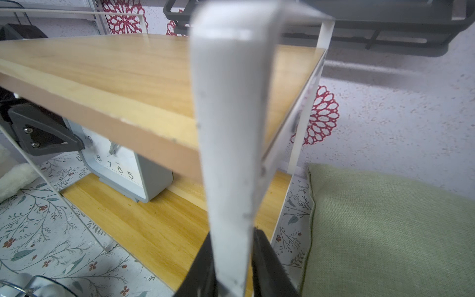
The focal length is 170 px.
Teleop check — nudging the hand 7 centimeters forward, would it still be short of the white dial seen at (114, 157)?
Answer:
Yes.
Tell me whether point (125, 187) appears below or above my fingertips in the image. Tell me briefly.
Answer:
Point (125, 187) appears above the fingertips in the image.
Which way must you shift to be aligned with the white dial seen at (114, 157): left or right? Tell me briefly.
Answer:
Going by the photo, left.
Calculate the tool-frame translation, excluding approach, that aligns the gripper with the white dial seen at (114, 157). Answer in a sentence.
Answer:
The gripper should go 16.8 centimeters left and 2.7 centimeters down.
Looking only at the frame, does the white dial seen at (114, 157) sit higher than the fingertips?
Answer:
Yes.
